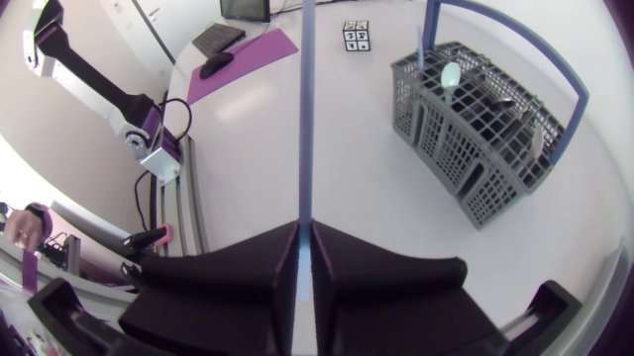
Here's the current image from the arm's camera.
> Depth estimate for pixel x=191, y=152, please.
41.9 centimetres
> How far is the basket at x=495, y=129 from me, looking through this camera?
16.6 centimetres
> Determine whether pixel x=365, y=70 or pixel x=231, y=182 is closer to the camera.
pixel x=231, y=182
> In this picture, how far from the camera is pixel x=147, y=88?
208.5 centimetres
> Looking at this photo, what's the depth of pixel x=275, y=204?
32.2 centimetres
